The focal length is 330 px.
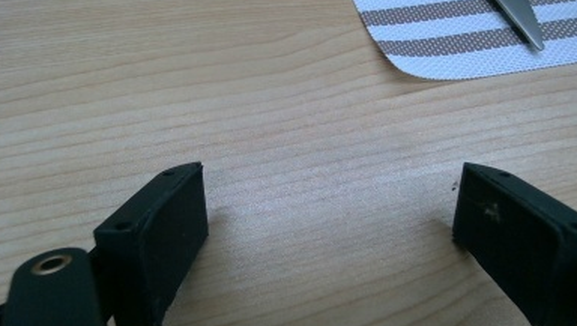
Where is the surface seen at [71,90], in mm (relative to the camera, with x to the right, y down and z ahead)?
(-86, -29, 130)

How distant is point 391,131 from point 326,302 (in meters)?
0.065

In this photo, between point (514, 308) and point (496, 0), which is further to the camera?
point (496, 0)

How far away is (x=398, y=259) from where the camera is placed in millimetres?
98

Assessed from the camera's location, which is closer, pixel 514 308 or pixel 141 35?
pixel 514 308

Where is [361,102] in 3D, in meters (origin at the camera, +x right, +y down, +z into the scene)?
(0.028, -0.023, 0.126)

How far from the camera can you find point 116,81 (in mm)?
132

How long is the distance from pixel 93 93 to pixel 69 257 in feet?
0.295

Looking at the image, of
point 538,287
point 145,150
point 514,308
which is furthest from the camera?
point 145,150

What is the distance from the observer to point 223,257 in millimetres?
99

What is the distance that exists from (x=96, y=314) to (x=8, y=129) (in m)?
0.110

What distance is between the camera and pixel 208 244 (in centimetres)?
10.1

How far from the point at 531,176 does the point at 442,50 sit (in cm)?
6.3

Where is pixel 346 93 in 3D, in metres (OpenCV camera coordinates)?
(0.023, -0.027, 0.128)

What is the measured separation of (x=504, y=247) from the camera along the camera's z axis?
71 millimetres

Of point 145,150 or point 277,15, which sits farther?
point 277,15

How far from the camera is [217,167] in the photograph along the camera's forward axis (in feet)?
0.373

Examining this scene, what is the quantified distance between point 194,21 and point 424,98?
10.6 centimetres

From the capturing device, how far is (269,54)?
139mm

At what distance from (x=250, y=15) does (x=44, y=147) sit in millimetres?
99

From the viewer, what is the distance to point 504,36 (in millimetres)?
142

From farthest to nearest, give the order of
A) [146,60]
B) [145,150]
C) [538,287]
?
[146,60], [145,150], [538,287]

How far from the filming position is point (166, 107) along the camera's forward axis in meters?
0.126
